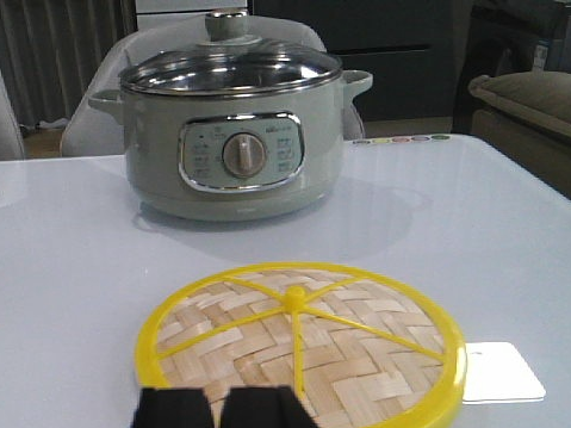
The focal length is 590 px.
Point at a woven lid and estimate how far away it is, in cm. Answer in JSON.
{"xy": [372, 357], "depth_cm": 36.2}
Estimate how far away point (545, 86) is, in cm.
139.5
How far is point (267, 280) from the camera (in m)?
0.45
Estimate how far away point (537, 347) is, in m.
0.41
